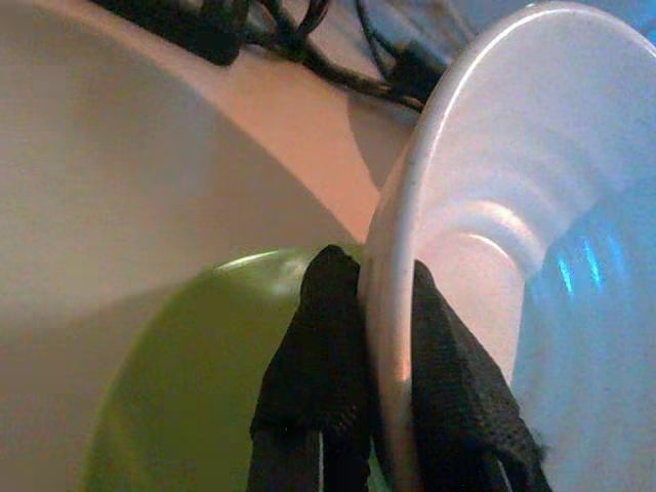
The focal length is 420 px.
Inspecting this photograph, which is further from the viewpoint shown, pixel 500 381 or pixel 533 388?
pixel 533 388

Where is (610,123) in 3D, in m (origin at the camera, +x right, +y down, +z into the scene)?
(0.087, -0.039, 0.130)

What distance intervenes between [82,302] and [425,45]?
40.8cm

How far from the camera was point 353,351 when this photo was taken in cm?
6.2

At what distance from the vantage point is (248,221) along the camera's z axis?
0.603ft

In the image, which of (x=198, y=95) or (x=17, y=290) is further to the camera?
(x=198, y=95)

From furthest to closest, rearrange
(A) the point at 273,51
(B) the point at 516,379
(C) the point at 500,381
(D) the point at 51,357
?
(A) the point at 273,51 > (B) the point at 516,379 > (D) the point at 51,357 > (C) the point at 500,381

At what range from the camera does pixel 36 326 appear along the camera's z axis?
116mm

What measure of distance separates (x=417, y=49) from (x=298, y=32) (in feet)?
0.55

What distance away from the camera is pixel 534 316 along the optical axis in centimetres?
15.6

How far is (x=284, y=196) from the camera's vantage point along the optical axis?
8.23 inches

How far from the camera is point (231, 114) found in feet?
0.75

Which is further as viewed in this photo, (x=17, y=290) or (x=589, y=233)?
(x=589, y=233)

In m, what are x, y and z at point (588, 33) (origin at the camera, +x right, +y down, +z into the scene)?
(0.061, -0.051, 0.099)

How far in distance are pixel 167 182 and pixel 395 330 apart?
0.14m

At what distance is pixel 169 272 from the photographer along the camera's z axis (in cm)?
14.7

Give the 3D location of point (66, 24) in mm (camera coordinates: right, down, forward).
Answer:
(-131, -109, 201)

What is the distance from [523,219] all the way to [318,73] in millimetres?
217

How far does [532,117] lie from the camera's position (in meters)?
0.13

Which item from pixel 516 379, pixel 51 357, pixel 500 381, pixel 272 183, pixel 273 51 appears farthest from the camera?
pixel 273 51

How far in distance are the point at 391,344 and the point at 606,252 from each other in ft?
0.44

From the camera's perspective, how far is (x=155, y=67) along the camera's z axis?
0.22 meters
